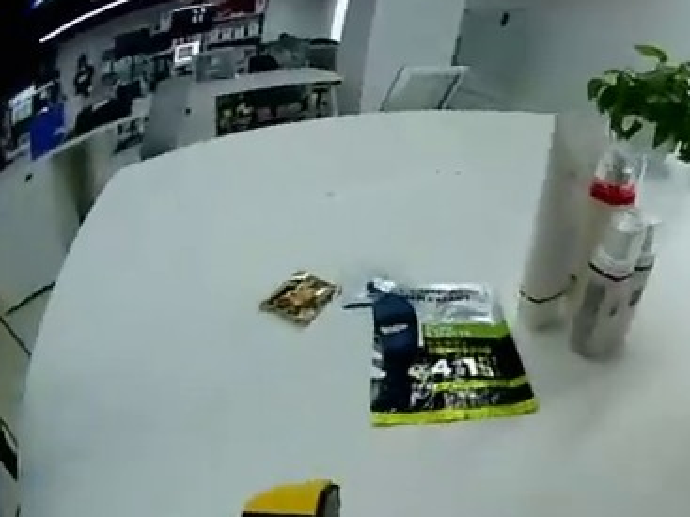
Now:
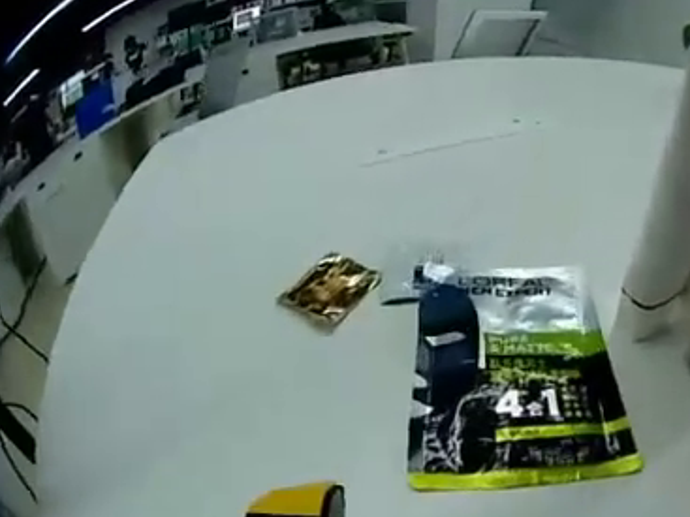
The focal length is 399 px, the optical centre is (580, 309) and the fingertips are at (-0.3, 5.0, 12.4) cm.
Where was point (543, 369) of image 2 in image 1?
[465, 347]
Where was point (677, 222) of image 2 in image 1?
[555, 238]
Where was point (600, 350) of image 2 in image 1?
[506, 335]
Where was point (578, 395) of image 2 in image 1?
[490, 362]
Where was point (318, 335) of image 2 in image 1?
[294, 331]
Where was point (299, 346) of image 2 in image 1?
[277, 341]
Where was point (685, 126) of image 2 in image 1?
[555, 170]
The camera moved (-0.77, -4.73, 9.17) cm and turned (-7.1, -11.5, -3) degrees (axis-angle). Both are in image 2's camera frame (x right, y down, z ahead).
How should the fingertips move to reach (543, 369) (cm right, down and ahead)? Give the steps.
In image 1: (465, 347)
Lens distortion: small
With the camera's turn undone = (465, 347) rotated by (7.1, 11.5, 3) degrees = (548, 293)
Parallax in y = 293 - 369 = -76 px
Pixels from centre = 293 - 309 = -16 px
Depth = (focal length * move down - pixels from centre * move ahead) / parallax = (399 * (-4.73) - (-16) * 9.17) / (-76) = (-1887.27 - (-146.72)) / (-76) = -1740.55 / (-76) = 22.9 cm
Right of the camera = (x - centre x) * depth / focal length = (543 - 580) * 22.9 / 399 = -2.1 cm
Down from the camera = (y - centre y) * depth / focal length = (369 - 309) * 22.9 / 399 = 3.4 cm
From the fingertips = (right, down, depth) - fingertips = (-2.1, 3.4, 22.9) - (-0.3, 5.0, 12.4) = (-1.8, -1.6, 10.5) cm
If I closed now, would that point be between the fingertips? no
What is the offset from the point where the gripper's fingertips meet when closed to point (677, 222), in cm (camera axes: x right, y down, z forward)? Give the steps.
In image 1: (555, 238)
Lens distortion: small
With the camera's turn undone = (555, 238) rotated by (7.1, 11.5, 3) degrees = (641, 185)
Parallax in y = 185 - 222 = -37 px
Pixels from centre = 185 - 309 = -124 px
Depth = (focal length * move down - pixels from centre * move ahead) / parallax = (399 * (-4.73) - (-124) * 9.17) / (-37) = (-1887.27 - (-1137.08)) / (-37) = -750.19 / (-37) = 20.3 cm
Right of the camera: about 5.1 cm
Down from the camera: about -4.6 cm
From the fingertips = (right, down, depth) - fingertips = (5.1, -4.6, 20.3) - (-0.3, 5.0, 12.4) = (5.4, -9.6, 7.9) cm
If I closed now, would that point be between the fingertips? no
